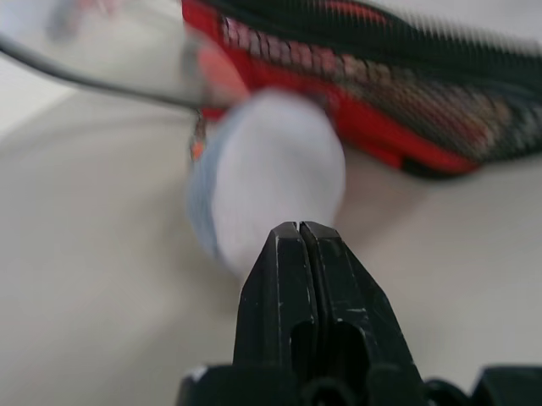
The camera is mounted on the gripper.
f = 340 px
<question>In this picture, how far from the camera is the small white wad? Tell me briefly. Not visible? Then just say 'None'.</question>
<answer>Maybe 12.6 centimetres.</answer>
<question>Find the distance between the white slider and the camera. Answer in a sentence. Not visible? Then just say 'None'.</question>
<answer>None</answer>
